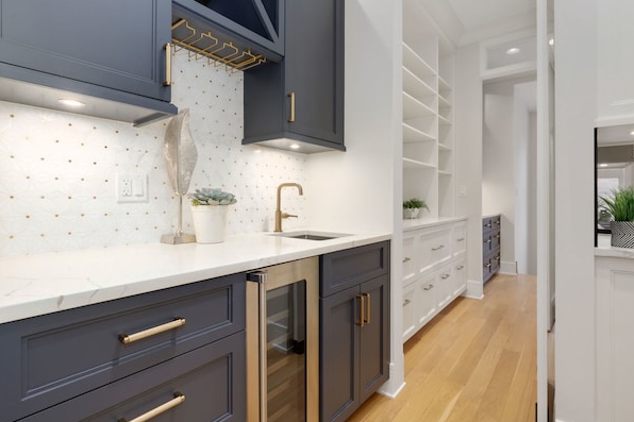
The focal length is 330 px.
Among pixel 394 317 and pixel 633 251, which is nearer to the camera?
pixel 633 251

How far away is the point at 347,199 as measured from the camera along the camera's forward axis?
2060 millimetres

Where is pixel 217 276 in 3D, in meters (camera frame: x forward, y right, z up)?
(0.98, -0.30, -0.20)

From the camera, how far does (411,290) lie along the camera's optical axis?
2502 millimetres

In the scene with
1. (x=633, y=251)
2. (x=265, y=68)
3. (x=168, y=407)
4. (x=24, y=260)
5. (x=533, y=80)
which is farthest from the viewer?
(x=533, y=80)

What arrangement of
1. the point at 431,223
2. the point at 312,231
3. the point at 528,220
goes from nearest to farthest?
the point at 312,231
the point at 431,223
the point at 528,220

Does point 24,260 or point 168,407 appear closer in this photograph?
point 168,407

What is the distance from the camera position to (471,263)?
3.69 metres

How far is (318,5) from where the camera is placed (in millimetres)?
1860

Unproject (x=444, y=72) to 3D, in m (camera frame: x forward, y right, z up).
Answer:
(3.86, 1.52, 1.65)

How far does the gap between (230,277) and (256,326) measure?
20cm

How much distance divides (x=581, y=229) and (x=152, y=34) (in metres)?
1.88

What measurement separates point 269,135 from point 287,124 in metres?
0.12

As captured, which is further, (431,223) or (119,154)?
(431,223)

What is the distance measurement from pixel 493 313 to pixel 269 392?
9.20 feet

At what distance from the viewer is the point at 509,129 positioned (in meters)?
4.79

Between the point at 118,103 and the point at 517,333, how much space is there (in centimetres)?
316

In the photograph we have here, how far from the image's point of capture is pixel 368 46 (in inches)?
77.8

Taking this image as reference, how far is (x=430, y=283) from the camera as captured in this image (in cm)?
281

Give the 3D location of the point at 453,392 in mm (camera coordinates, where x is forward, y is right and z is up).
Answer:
(1885, 798, -1059)

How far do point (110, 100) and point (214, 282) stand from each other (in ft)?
2.25

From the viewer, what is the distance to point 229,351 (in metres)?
1.01

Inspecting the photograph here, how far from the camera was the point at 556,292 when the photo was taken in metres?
1.45
